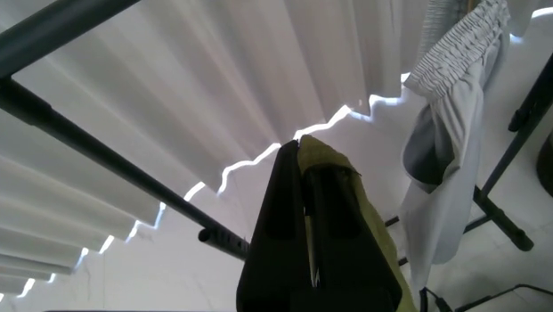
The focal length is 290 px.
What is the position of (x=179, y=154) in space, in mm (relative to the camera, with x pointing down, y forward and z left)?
(-6, 1231, 414)

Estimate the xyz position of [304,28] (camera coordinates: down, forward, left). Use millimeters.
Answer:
(-445, 1012, -100)

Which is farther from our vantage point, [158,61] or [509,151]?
[158,61]

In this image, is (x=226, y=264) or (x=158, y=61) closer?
(x=158, y=61)

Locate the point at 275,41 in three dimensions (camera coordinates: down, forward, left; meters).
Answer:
(-0.402, 1.012, 0.003)

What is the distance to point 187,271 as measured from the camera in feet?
4.265

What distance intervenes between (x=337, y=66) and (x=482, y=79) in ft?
3.312

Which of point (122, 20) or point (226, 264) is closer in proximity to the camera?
point (122, 20)

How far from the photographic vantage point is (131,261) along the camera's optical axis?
1.421 meters

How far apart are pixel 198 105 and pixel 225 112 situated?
121 millimetres

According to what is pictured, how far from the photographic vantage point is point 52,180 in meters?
1.085

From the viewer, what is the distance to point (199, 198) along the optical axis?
1476 mm

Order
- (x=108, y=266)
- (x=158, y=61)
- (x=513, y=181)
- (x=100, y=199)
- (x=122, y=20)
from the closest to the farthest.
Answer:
(x=122, y=20), (x=158, y=61), (x=513, y=181), (x=100, y=199), (x=108, y=266)

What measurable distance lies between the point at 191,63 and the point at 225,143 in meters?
0.446

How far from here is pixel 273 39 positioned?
39.52 inches

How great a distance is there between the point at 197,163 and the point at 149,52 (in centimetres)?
56.1

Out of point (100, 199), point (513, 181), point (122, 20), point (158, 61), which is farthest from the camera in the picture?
point (100, 199)

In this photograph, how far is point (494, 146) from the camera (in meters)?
1.138

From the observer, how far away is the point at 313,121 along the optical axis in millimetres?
1417

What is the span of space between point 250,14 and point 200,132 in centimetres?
52.3

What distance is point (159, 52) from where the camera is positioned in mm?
898

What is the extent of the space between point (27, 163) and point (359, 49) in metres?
1.263

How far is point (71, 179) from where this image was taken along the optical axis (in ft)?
3.661
